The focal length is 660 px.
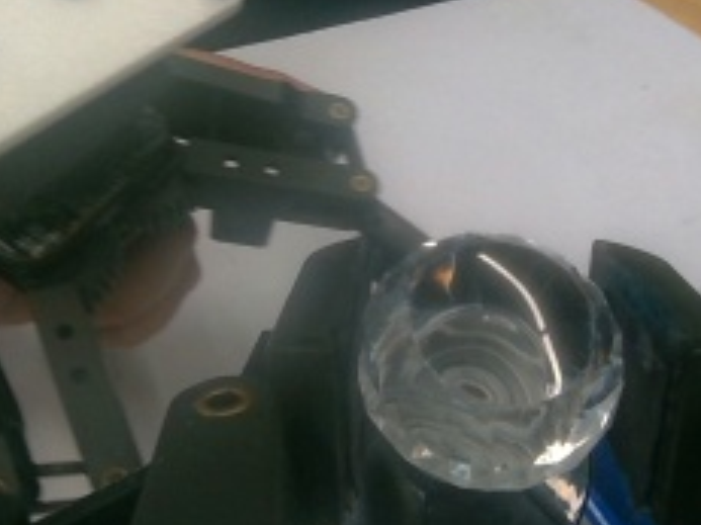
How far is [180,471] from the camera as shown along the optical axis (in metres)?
0.064

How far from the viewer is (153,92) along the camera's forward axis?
0.165m

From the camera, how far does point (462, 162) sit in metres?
0.361

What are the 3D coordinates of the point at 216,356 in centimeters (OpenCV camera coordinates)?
(-5.4, 3.9, 28.0)

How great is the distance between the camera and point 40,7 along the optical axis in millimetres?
113

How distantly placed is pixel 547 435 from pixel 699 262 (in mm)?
259

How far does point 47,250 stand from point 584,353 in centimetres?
11.4

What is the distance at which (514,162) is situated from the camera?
35.9 centimetres

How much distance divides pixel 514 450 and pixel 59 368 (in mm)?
103

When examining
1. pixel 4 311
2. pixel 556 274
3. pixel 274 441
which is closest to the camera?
pixel 274 441

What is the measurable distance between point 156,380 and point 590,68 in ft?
1.089

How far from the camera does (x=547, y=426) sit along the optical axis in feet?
0.269

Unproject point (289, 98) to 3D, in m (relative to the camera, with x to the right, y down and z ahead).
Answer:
(-0.015, -0.043, 0.175)

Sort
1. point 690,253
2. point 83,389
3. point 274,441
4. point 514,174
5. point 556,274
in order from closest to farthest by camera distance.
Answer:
point 274,441, point 556,274, point 83,389, point 690,253, point 514,174

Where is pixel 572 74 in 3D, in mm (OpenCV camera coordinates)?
(146, -124, 422)

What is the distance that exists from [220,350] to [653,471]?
0.223 meters

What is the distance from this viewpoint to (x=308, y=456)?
81mm

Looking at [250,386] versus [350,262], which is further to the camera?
[350,262]

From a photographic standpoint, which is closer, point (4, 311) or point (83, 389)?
point (83, 389)

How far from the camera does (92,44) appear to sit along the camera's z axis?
115 mm

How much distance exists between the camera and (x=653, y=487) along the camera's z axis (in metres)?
0.080

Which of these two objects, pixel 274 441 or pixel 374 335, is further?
pixel 374 335

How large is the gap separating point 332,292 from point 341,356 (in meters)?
0.013
